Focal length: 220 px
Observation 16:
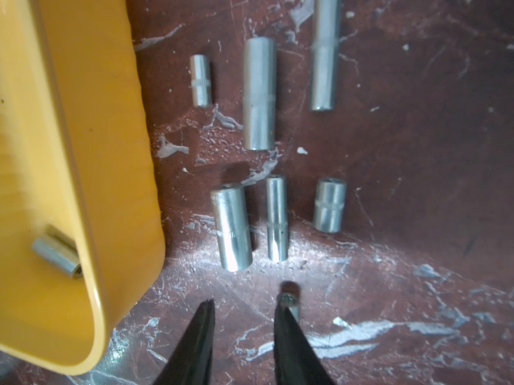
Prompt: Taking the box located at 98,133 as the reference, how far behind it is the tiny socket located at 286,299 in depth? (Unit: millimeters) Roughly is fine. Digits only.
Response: 46

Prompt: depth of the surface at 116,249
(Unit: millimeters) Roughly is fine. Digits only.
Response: 103

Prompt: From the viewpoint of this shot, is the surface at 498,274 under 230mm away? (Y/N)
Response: Y

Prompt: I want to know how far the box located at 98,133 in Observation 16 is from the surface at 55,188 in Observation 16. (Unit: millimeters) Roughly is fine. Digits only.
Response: 128

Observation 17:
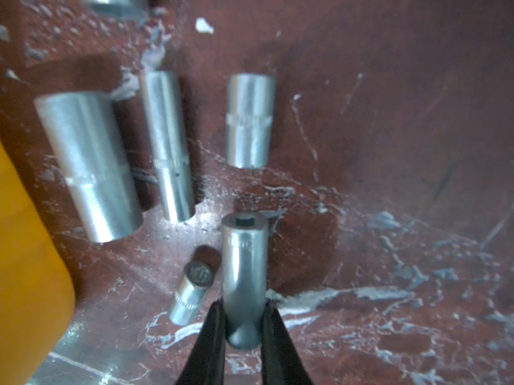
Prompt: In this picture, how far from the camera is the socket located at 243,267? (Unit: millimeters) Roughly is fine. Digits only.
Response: 77

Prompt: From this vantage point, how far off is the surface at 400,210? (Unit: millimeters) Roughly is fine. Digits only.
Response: 82

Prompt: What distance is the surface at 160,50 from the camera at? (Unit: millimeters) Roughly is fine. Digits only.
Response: 68

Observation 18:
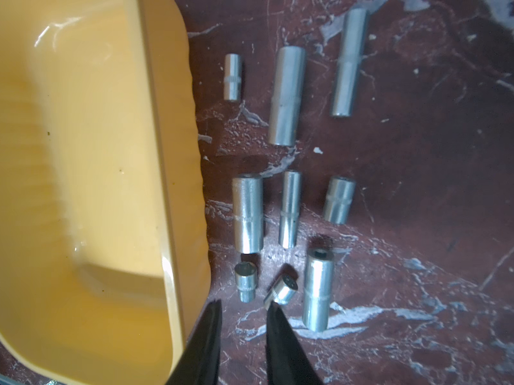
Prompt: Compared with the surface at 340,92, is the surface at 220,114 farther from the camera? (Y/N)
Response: Y

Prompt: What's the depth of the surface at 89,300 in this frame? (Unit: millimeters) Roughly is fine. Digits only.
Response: 185

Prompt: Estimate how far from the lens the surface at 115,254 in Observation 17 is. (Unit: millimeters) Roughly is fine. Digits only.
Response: 101

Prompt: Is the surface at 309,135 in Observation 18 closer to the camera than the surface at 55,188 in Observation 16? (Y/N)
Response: Y

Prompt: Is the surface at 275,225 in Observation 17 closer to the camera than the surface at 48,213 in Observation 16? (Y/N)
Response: Y

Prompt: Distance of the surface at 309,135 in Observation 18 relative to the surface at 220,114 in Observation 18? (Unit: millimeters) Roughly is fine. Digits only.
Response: 60

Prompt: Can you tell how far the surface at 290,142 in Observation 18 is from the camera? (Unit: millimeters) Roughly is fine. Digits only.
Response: 126

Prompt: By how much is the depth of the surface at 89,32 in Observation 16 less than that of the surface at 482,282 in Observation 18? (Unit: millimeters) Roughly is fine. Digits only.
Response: 44

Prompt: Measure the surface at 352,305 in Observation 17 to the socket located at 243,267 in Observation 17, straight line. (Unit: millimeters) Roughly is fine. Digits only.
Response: 57

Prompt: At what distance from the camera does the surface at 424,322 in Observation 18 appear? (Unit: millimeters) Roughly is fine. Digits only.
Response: 146

